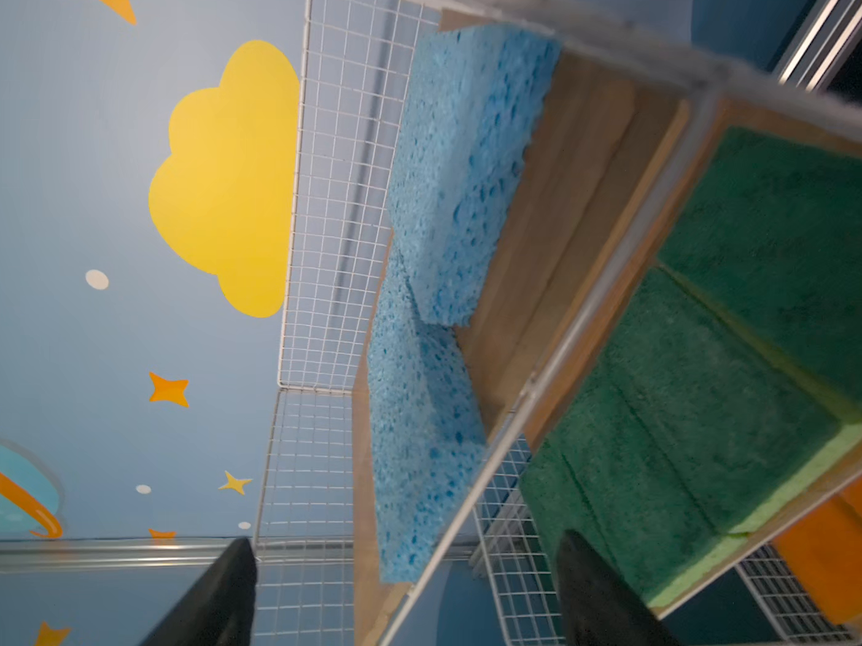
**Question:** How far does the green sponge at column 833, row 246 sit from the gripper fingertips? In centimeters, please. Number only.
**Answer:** 20.0

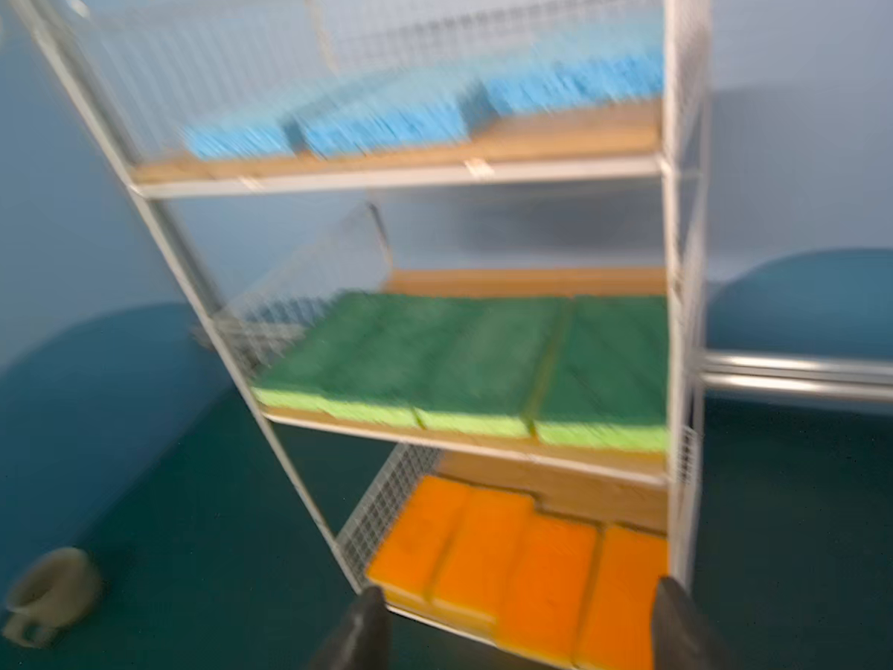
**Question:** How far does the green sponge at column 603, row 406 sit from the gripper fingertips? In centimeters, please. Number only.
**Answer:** 18.6

